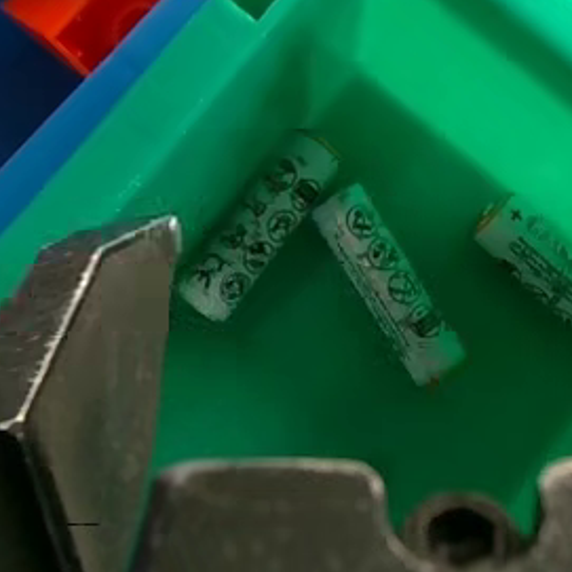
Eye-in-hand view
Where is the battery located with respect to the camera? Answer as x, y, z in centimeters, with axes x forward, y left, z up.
(18.2, 0.2, 0.1)
